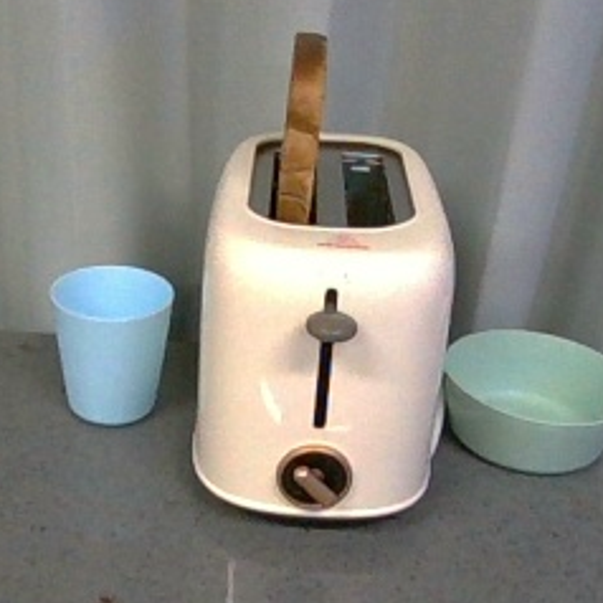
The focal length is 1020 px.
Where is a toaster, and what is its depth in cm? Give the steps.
Pixel: (323, 310)
Endpoints: (202, 315), (446, 337)
Span in pixels = sqrt((446 - 202)^2 + (337 - 315)^2) = 245 px
True span ≈ 12.6 cm
Distance = focal length * true span / span in pixels = 1020 * 12.6 / 245 = 52.5 cm
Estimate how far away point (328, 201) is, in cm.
56.5
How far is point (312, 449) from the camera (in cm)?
52.8
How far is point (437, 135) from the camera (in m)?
0.687
